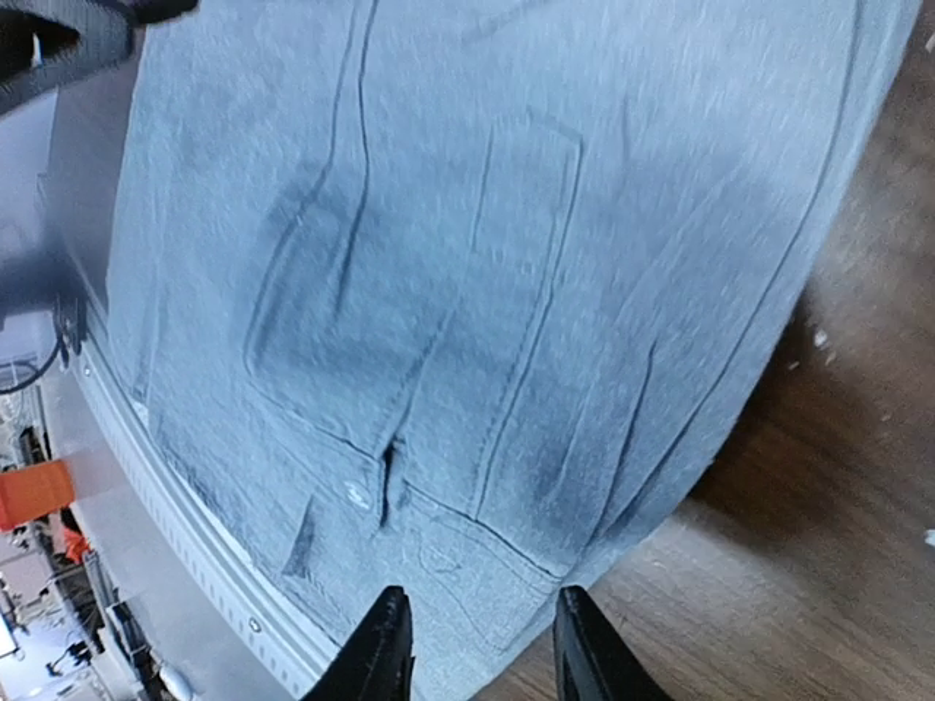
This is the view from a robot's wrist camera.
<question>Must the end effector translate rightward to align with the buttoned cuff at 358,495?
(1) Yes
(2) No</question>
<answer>2</answer>
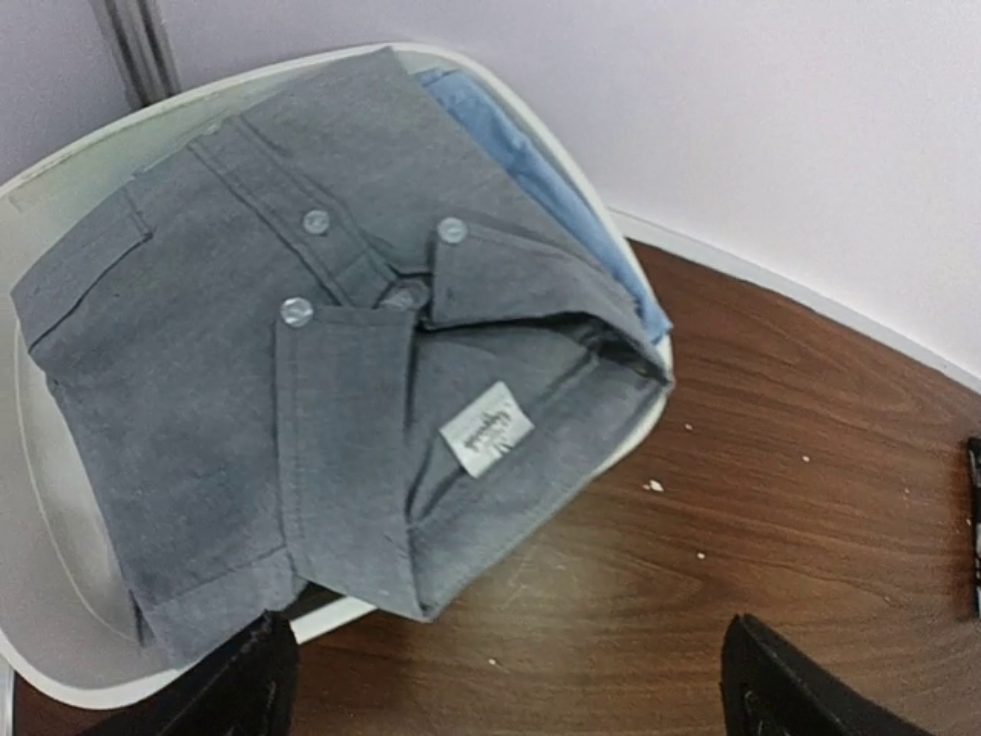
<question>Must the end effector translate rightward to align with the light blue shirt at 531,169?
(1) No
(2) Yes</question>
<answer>2</answer>
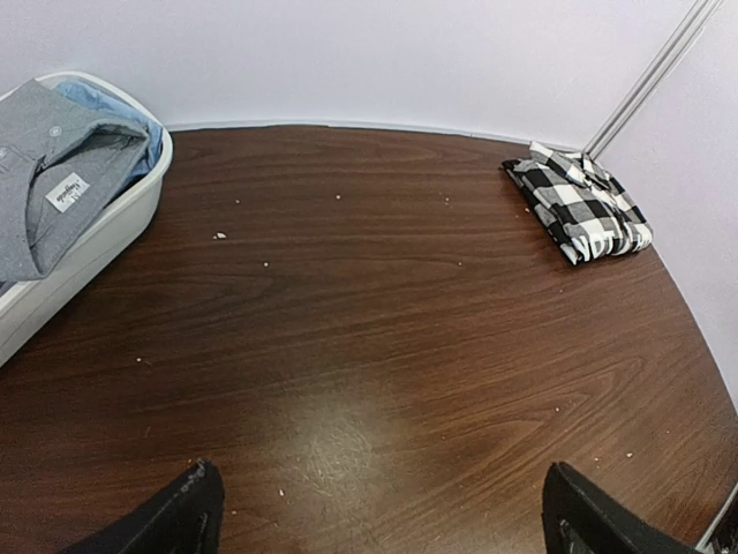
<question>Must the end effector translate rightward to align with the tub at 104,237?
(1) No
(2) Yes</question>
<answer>1</answer>
